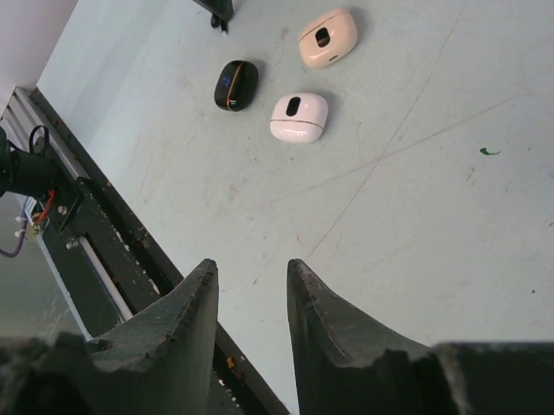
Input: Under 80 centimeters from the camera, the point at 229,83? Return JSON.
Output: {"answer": true}
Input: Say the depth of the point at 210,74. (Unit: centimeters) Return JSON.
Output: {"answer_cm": 48.5}
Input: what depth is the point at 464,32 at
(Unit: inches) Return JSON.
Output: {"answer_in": 13.0}
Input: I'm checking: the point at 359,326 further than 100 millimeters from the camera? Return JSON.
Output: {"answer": false}
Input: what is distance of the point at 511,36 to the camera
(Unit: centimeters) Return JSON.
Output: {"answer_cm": 30.9}
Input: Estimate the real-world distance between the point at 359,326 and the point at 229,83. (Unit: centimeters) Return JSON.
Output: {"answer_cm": 37.7}
